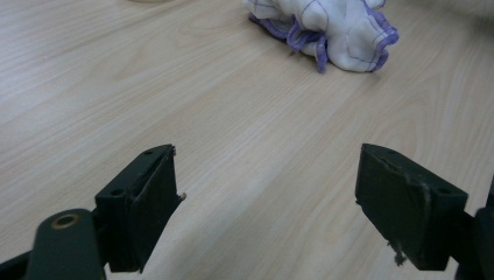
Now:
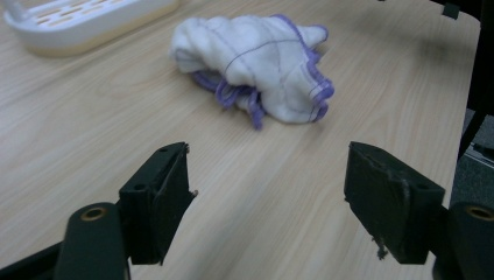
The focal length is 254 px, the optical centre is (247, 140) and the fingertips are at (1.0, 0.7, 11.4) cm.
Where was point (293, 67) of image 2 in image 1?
[357, 19]
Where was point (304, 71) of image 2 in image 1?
[371, 20]
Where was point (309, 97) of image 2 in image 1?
[373, 44]
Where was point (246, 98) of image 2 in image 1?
[313, 43]
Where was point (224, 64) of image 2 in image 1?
[301, 6]
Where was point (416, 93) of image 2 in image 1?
[469, 60]
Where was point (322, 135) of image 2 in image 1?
[379, 83]
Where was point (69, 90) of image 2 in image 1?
[156, 27]
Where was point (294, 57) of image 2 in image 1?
[357, 12]
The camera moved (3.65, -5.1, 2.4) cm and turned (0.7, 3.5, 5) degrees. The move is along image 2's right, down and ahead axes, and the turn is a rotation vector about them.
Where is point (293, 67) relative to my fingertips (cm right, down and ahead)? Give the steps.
In image 1: (357, 19)
Lens distortion: small
Without the rotation = (357, 19) rotated by (-0.7, -3.5, -5) degrees = (328, 17)
Shift in y = 17 - 67 = -50 px
Pixels from centre = 17 - 140 = -123 px
Depth = (focal length * move down - pixels from centre * move ahead) / shift = (254 * (-5.1) - (-123) * 2.4) / (-50) = (-1295.4 - (-295.2)) / (-50) = -1000.2 / (-50) = 20.0 cm
Right of the camera = (x - centre x) * depth / focal length = (293 - 247) * 20.0 / 254 = 3.6 cm
Down from the camera = (y - centre y) * depth / focal length = (67 - 140) * 20.0 / 254 = -5.7 cm
Offset = (right, down, depth) - fingertips = (3.6, -5.7, 20.0) - (1.0, 0.7, 11.4) = (2.6, -6.4, 8.6) cm
Between the fingers? no
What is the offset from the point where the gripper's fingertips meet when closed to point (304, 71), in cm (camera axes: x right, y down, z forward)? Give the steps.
In image 1: (371, 20)
Lens distortion: small
Without the rotation = (371, 20) rotated by (-0.7, -3.5, -5) degrees = (341, 17)
Shift in y = 17 - 71 = -54 px
Pixels from centre = 17 - 140 = -123 px
Depth = (focal length * move down - pixels from centre * move ahead) / shift = (254 * (-5.1) - (-123) * 2.4) / (-54) = (-1295.4 - (-295.2)) / (-54) = -1000.2 / (-54) = 18.5 cm
Right of the camera = (x - centre x) * depth / focal length = (304 - 247) * 18.5 / 254 = 4.2 cm
Down from the camera = (y - centre y) * depth / focal length = (71 - 140) * 18.5 / 254 = -5.0 cm
Offset = (right, down, depth) - fingertips = (4.2, -5.0, 18.5) - (1.0, 0.7, 11.4) = (3.2, -5.7, 7.1) cm
Between the fingers? no
